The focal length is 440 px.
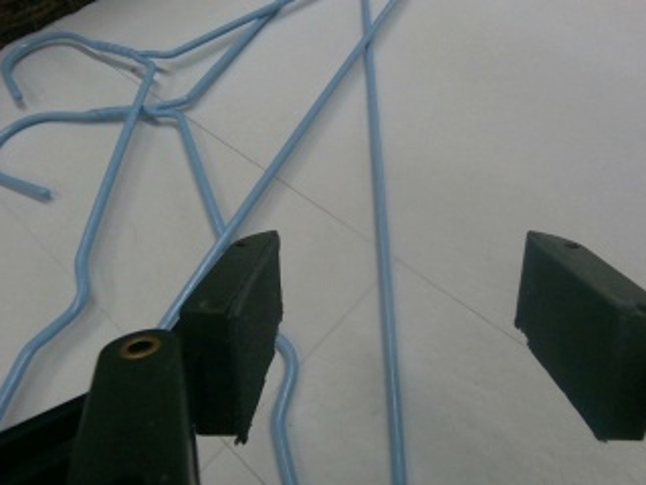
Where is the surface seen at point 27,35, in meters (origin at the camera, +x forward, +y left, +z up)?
(0.294, 0.187, 0.132)

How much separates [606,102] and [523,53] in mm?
56

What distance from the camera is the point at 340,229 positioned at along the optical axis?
19.0cm

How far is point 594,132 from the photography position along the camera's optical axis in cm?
20.6

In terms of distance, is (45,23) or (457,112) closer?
(457,112)

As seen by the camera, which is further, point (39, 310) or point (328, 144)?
point (328, 144)

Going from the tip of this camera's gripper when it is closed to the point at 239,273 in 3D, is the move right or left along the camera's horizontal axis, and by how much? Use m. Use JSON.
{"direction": "left", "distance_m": 0.033}

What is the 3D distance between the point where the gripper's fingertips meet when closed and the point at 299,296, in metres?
0.070

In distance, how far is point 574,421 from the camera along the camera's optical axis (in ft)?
0.451

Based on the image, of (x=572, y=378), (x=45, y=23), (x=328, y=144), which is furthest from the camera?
(x=45, y=23)

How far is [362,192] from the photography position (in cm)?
20.0

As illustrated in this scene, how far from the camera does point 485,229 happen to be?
0.598 ft

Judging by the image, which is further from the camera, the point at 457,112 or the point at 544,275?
the point at 457,112

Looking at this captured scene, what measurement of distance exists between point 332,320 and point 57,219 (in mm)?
137

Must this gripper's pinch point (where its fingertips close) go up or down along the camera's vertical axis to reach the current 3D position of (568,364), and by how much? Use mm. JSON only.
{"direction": "down", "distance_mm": 17}

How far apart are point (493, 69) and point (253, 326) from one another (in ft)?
0.737

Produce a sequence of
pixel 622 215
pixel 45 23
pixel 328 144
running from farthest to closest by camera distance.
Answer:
pixel 45 23 > pixel 328 144 > pixel 622 215

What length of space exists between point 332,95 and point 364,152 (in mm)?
46

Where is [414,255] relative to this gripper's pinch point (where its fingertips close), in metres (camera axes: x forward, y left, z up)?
(0.068, -0.020, 0.001)

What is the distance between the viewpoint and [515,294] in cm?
16.4

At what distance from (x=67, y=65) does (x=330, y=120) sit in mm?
168

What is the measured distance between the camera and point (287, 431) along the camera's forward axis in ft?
0.483

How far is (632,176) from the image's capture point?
0.189 metres

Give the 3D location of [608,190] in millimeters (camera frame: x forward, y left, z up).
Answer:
(187, -129, 23)

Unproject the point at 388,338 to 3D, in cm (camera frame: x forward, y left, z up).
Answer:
(16.0, -2.4, -3.5)

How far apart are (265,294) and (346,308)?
0.089 metres

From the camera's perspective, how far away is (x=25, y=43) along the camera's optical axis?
28.4 centimetres
